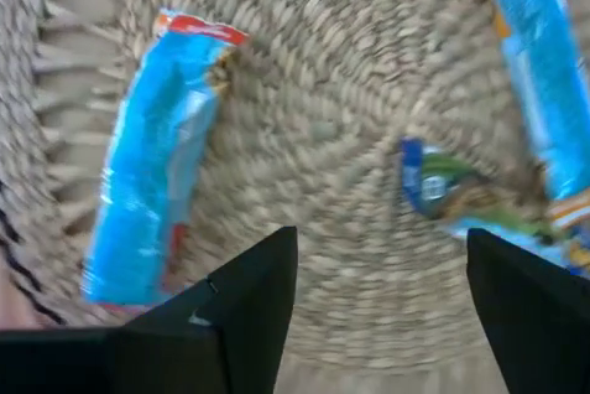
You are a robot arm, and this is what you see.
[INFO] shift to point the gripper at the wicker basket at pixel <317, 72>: 2 cm to the left and 4 cm up
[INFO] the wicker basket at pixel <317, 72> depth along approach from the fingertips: 9 cm
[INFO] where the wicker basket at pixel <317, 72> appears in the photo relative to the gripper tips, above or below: above
